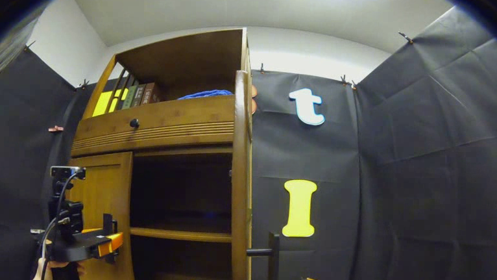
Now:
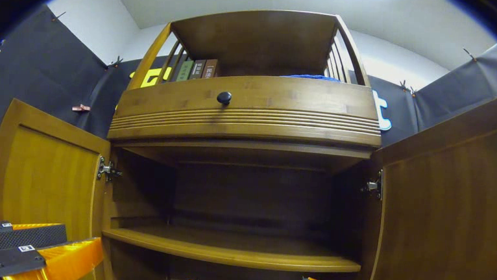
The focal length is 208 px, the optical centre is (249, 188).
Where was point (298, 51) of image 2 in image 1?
[220, 65]
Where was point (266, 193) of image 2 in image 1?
[198, 190]
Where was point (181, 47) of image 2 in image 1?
[128, 72]
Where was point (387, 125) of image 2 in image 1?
[319, 119]
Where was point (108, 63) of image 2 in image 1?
[76, 86]
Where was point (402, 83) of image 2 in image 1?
[342, 78]
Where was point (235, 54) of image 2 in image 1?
[170, 75]
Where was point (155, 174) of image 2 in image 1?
hidden
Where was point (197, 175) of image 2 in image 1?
[145, 179]
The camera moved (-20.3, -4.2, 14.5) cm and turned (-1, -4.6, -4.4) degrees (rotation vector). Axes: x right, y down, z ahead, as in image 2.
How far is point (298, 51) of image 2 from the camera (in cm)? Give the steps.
In image 1: (220, 65)
Lens distortion: too large to triangulate
Estimated depth ≈ 61.6 cm
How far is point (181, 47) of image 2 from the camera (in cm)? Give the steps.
In image 1: (128, 72)
Lens distortion: too large to triangulate
Estimated depth ≈ 61.1 cm
